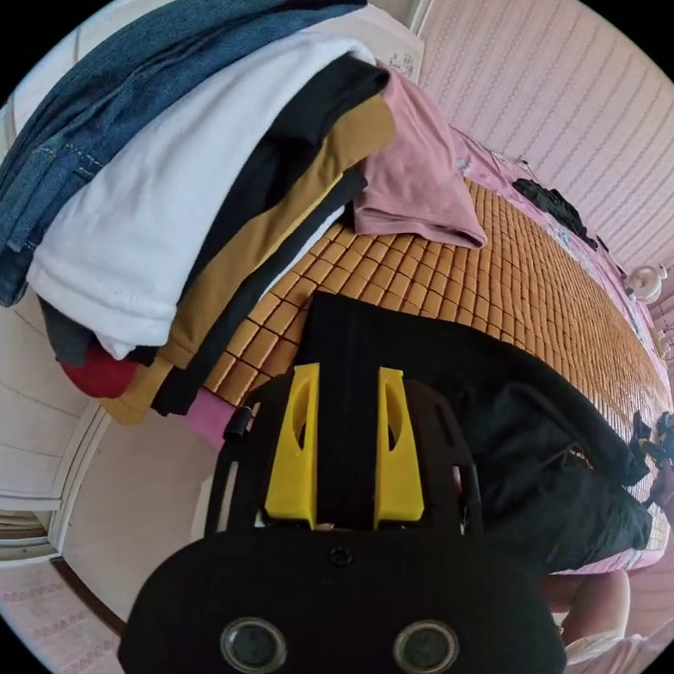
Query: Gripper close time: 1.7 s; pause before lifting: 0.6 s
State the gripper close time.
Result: 1.7 s
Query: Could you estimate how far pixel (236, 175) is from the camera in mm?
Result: The depth is 93 mm.
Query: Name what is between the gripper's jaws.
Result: black fabric
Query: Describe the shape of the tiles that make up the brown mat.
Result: The tiles are small rectangles with rounded edges.
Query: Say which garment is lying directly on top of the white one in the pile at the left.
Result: the blue denim garment
